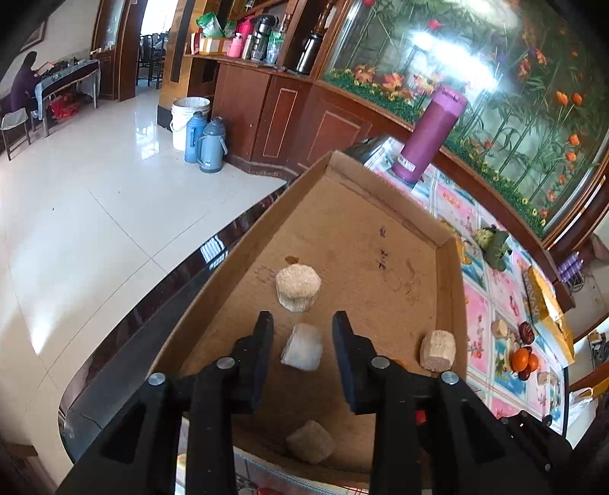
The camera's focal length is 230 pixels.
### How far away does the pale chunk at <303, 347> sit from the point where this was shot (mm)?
Roughly 127 mm.

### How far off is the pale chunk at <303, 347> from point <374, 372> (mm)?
Close to 63 mm.

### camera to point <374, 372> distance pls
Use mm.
Point <374, 372> sits about 71 mm away.

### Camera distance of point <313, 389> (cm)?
13.8 cm or so.

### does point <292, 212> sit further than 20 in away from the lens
no

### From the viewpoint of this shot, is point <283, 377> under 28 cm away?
yes

